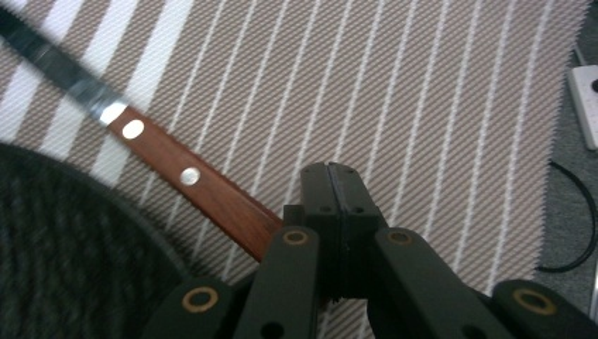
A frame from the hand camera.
Q1. Of the spot at pixel x=402, y=204 and the spot at pixel x=147, y=257, which is a longer way from the camera?
A1. The spot at pixel x=402, y=204

Q2. From the knife at x=191, y=181, how far is the spot at pixel x=368, y=126? A rough figure will do.
A2. 7 centimeters

Q3. Which one is more in the foreground, the knife at x=191, y=181 or the spot at pixel x=368, y=126?
A3. The knife at x=191, y=181

